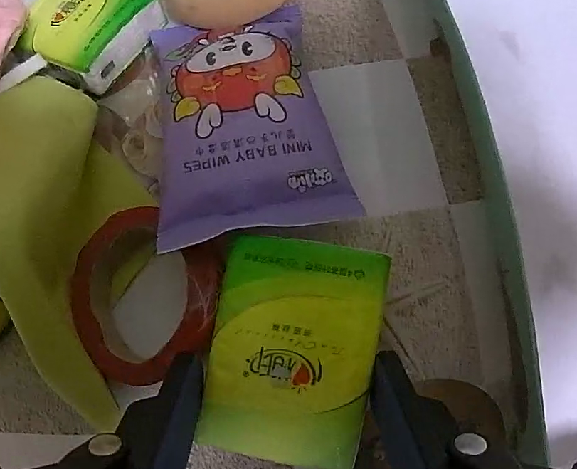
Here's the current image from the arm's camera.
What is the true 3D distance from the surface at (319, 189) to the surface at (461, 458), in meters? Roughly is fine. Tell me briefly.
Looks like 0.09 meters.

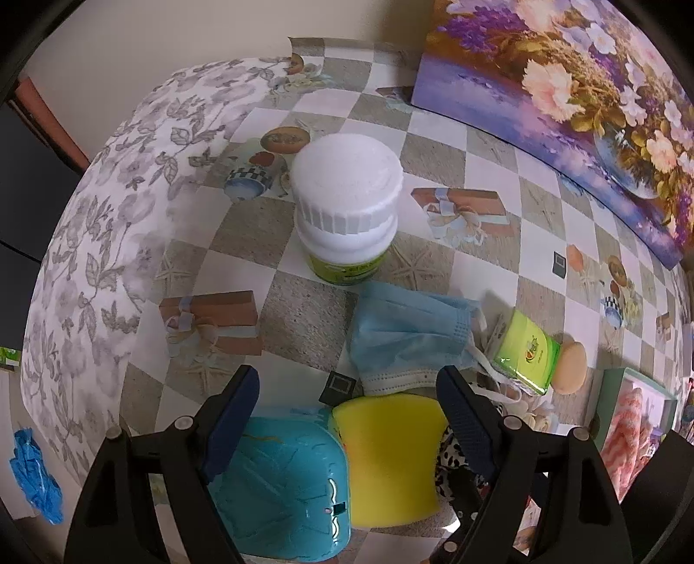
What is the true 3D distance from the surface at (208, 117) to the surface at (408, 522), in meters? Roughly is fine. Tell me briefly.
Looks like 0.46 meters.

